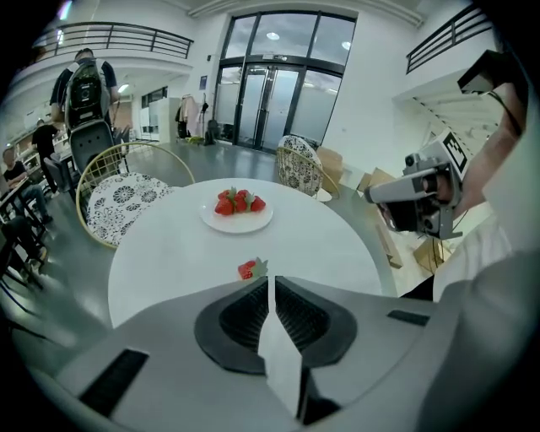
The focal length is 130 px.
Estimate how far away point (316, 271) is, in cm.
18.5
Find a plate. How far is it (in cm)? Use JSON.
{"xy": [239, 223], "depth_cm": 22.4}
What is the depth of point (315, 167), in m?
0.599
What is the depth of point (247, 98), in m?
2.764
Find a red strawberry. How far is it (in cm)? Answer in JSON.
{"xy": [225, 207], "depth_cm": 22.5}
